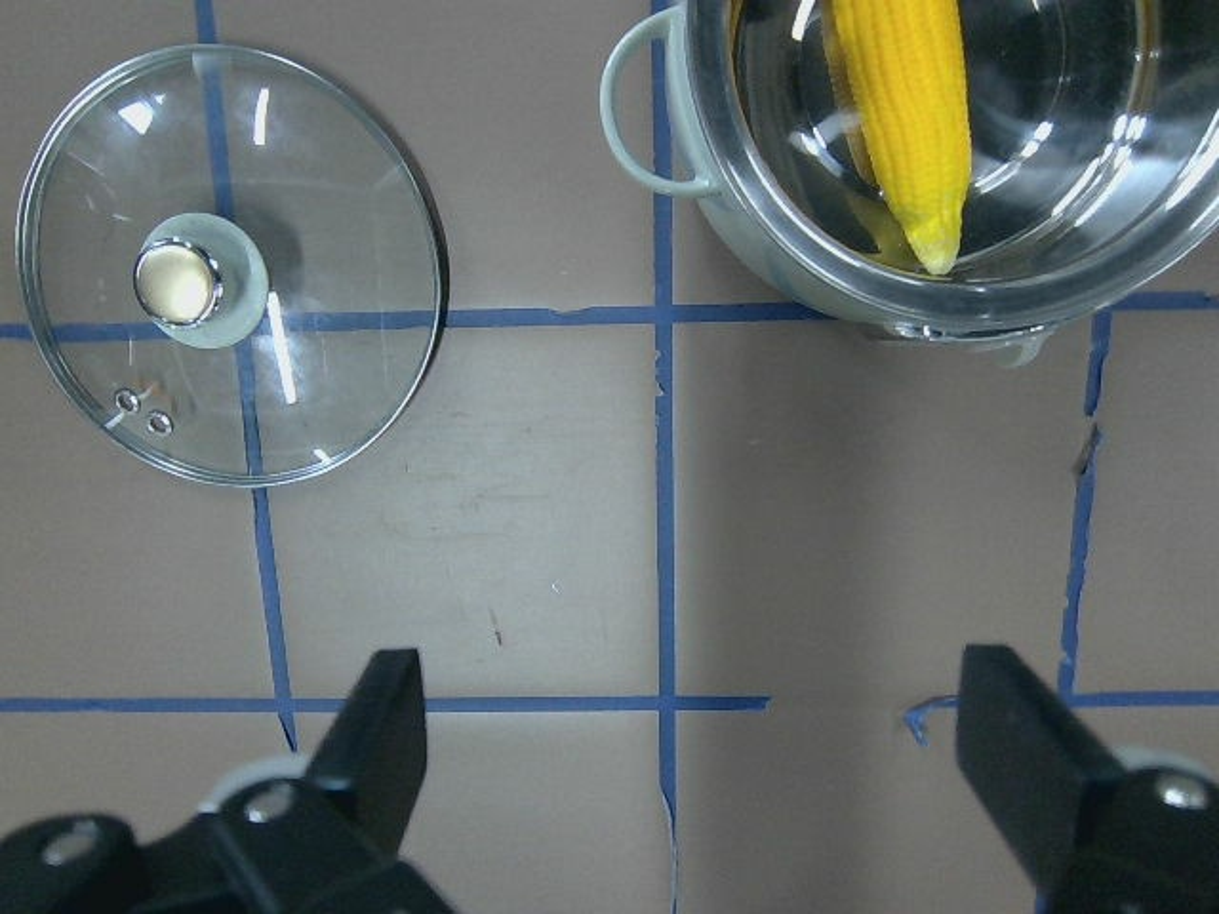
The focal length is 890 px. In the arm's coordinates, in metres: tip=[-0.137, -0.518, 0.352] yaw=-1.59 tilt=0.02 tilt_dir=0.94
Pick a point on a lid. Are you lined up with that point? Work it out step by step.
Lid: at (235, 271)
Where the gripper would land: (669, 402)
Gap right in the picture ≈ -0.220 m
Gap up in the picture ≈ 0.077 m
Picture right, in the arm's axes = (cos(yaw), sin(yaw)) = (cos(-1.59), sin(-1.59)) = (-0.019, -1.000)
Picture up, in the arm's axes = (-sin(yaw), cos(yaw)) = (1.000, -0.019)
Move = gap right · picture right + gap up · picture up = -0.220 · (-0.019, -1.000) + 0.077 · (1.000, -0.019) = (0.081, 0.219) m
Goal = tip + move = (-0.137, -0.518) + (0.081, 0.219) = (-0.056, -0.299) m
Distance to move = √(0.081² + 0.219²) = 0.233 m
Lined up (within 0.02 m)? 0.233 ≥ 0.02, so no
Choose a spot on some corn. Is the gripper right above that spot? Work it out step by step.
Corn: at (899, 48)
Where the gripper would land: (669, 402)
Gap right in the picture ≈ 0.096 m
Gap up in the picture ≈ 0.161 m
Picture right, in the arm's axes = (cos(yaw), sin(yaw)) = (cos(-1.59), sin(-1.59)) = (-0.019, -1.000)
Picture up, in the arm's axes = (-sin(yaw), cos(yaw)) = (1.000, -0.019)
Move = gap right · picture right + gap up · picture up = 0.096 · (-0.019, -1.000) + 0.161 · (1.000, -0.019) = (0.159, -0.099) m
Goal = tip + move = (-0.137, -0.518) + (0.159, -0.099) = (0.022, -0.617) m
Distance to move = √(0.159² + (-0.099)²) = 0.187 m
Lined up (within 0.02 m)? 0.187 ≥ 0.02, so no
